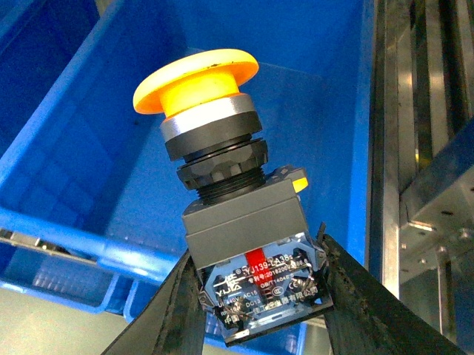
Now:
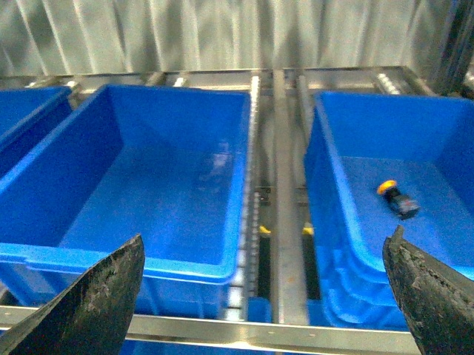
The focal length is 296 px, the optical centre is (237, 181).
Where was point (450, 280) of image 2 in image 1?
on the gripper
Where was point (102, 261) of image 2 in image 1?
on the gripper
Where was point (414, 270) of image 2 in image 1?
on the gripper
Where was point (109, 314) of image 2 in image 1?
on the gripper
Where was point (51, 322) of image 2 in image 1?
on the gripper
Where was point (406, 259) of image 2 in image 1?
on the gripper
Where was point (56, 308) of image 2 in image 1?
on the gripper
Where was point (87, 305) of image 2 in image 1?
on the gripper
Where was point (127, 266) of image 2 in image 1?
on the gripper
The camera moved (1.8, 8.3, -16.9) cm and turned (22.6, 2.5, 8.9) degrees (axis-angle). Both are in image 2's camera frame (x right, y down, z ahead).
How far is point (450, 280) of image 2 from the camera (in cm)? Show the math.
Same point in image 1: it moves with the camera, so can't triangulate
Depth ≈ 7.5 cm
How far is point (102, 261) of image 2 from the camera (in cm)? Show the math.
Same point in image 1: it moves with the camera, so can't triangulate
Depth ≈ 8.3 cm
